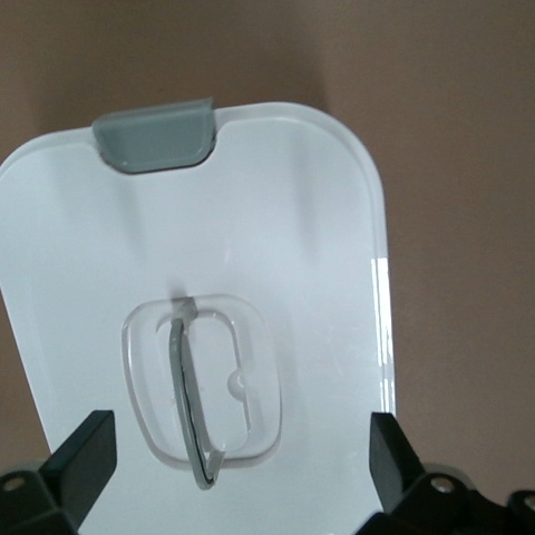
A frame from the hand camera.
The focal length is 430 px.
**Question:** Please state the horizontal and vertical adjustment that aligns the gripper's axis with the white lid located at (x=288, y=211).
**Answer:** 0.8 in right, then 3.5 in up

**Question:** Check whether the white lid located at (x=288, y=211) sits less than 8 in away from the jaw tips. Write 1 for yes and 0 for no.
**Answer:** 1

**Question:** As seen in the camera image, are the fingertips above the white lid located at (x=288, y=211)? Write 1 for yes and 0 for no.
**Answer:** 0

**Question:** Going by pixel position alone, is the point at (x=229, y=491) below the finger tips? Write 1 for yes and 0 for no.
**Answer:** 1

